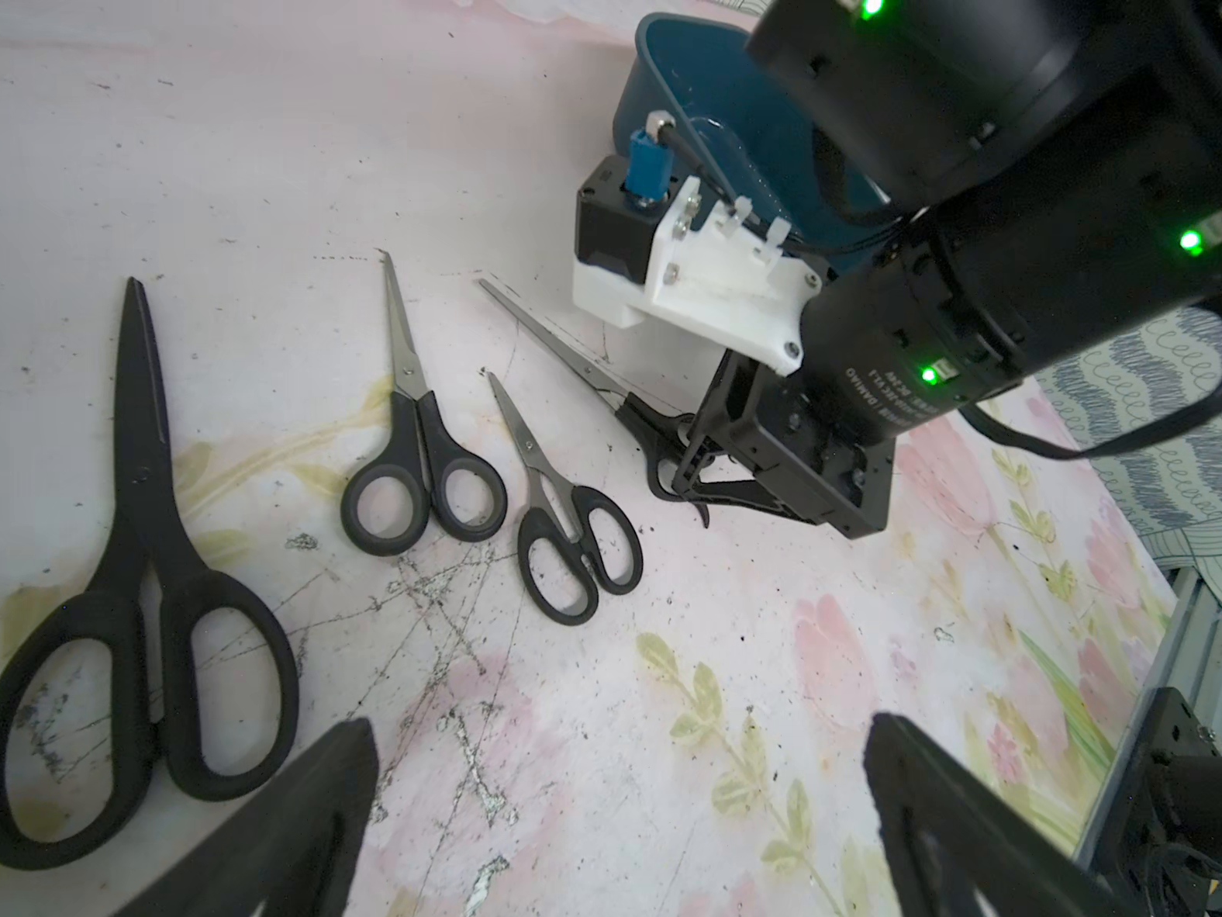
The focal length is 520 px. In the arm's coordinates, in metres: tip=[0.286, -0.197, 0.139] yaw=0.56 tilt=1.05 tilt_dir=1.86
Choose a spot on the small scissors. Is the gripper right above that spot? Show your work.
Small scissors: at (586, 499)
Where the gripper would land: (481, 760)
Gap right in the image ≈ 0.035 m
Gap up in the image ≈ 0.102 m
Image right, in the arm's axes = (cos(yaw), sin(yaw)) = (cos(0.56), sin(0.56)) = (0.847, 0.531)
Image up, in the arm's axes = (-sin(yaw), cos(yaw)) = (-0.531, 0.847)
Move = gap right × image right + gap up × image up = 0.035 × (0.847, 0.531) + 0.102 × (-0.531, 0.847) = (-0.025, 0.105) m
New position = tip + move = (0.286, -0.197) + (-0.025, 0.105) = (0.261, -0.092) m
Distance to move = √((-0.025)² + 0.105²) = 0.108 m
Lined up (within 0.02 m)? 0.108 ≥ 0.02, so no
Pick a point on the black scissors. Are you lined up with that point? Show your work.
Black scissors: at (100, 615)
Where the gripper would land: (481, 760)
Gap right in the image ≈ -0.119 m
Gap up in the image ≈ 0.034 m
Image right, in the arm's axes = (cos(yaw), sin(yaw)) = (cos(0.56), sin(0.56)) = (0.847, 0.531)
Image up, in the arm's axes = (-sin(yaw), cos(yaw)) = (-0.531, 0.847)
Move = gap right × image right + gap up × image up = -0.119 × (0.847, 0.531) + 0.034 × (-0.531, 0.847) = (-0.119, -0.034) m
New position = tip + move = (0.286, -0.197) + (-0.119, -0.034) = (0.167, -0.231) m
Distance to move = √((-0.119)² + (-0.034)²) = 0.124 m
Lined up (within 0.02 m)? 0.124 ≥ 0.02, so no
